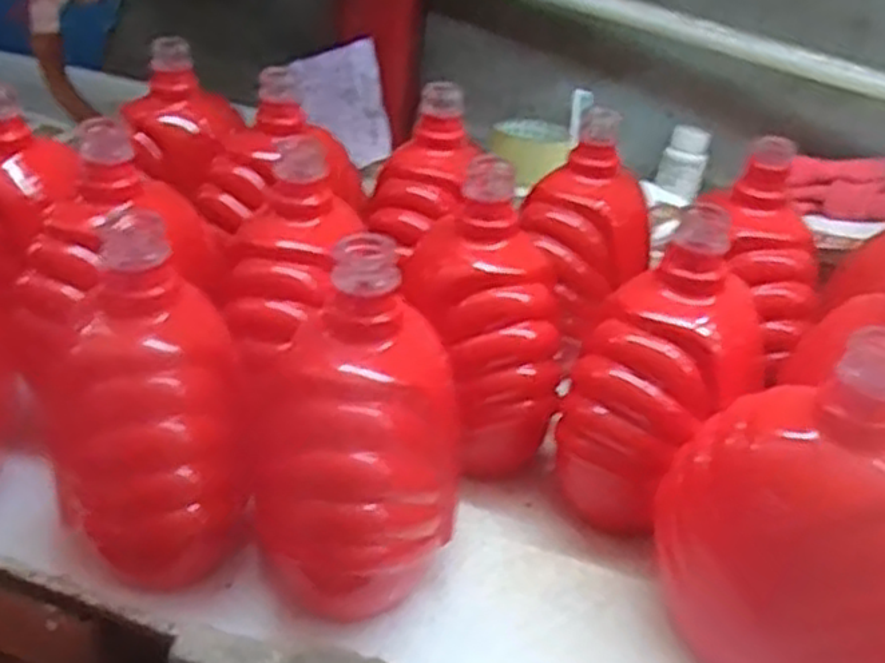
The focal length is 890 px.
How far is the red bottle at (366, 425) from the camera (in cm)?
40.2
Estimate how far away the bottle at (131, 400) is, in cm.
40.3
